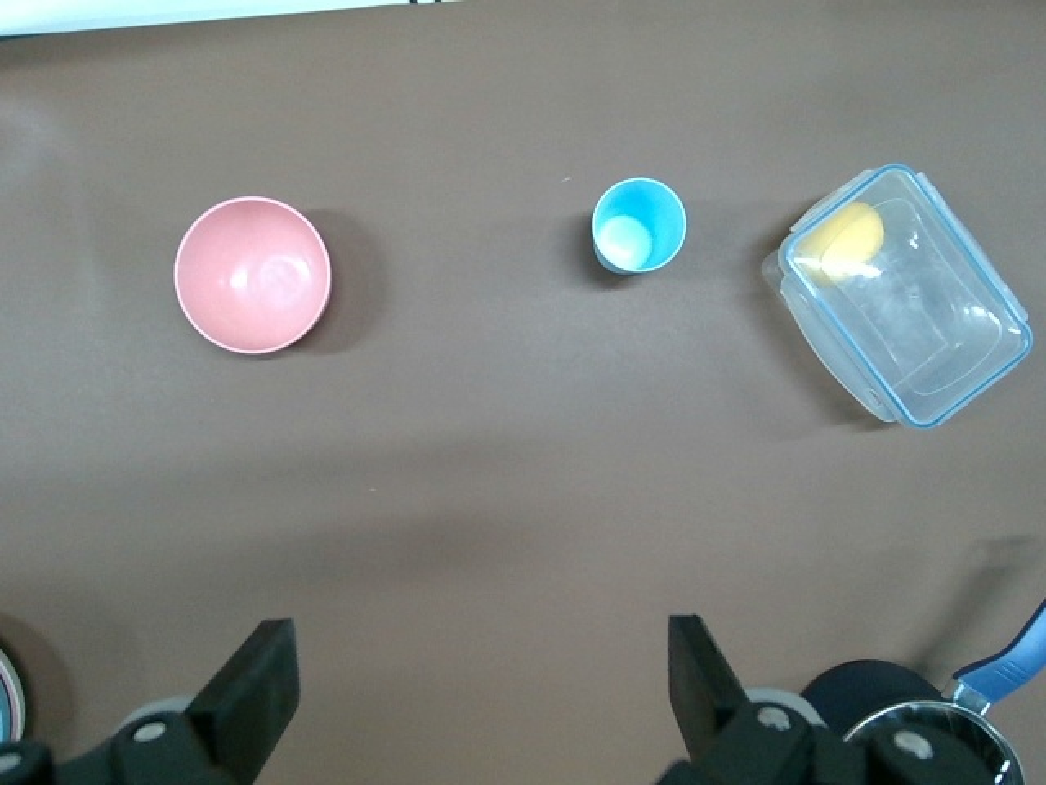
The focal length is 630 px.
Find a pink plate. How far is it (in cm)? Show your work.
Pixel: (252, 262)
Endpoints: (175, 274), (330, 274)
Span in the image = 330 - 175 = 155 px
Actual span ~ 13.6 cm
Distance = focal length * actual span / span in the image = 630 * 13.6 / 155 = 55.3 cm
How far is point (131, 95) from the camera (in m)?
0.594
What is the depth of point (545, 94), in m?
0.593
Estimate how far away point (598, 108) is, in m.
0.593
